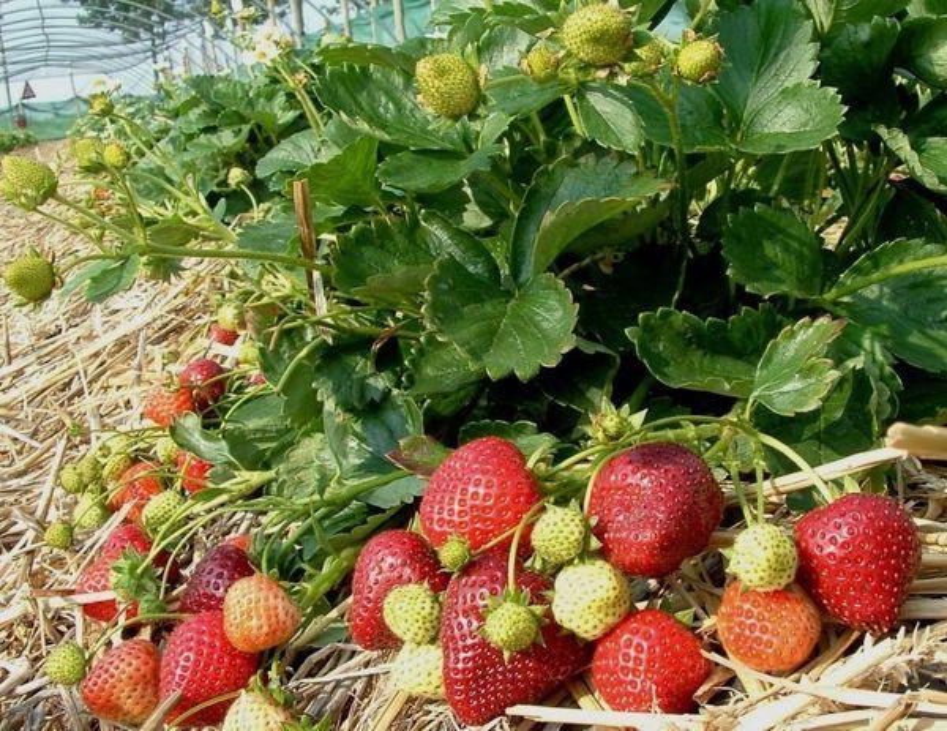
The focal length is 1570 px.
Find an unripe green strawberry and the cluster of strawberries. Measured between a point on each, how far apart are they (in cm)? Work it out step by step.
Unripe green strawberry: pixel (591, 599), depth ≈ 43.3 cm
Cluster of strawberries: pixel (583, 599), depth ≈ 43.3 cm
Offset in the image plane ≈ 0.2 cm
Depth offset = 43.3 - 43.3 = 0.0 cm
Straight-line distance = √(offset in the image plane² + depth offset²) = √(0.2² + 0.0²) = 0.2 cm
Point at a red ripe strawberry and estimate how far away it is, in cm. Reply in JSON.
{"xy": [859, 559], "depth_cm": 42.3}
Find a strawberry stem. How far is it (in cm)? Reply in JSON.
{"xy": [516, 543], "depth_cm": 44.1}
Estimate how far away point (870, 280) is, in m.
0.508
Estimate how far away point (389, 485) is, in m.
0.539
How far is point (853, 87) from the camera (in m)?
0.559
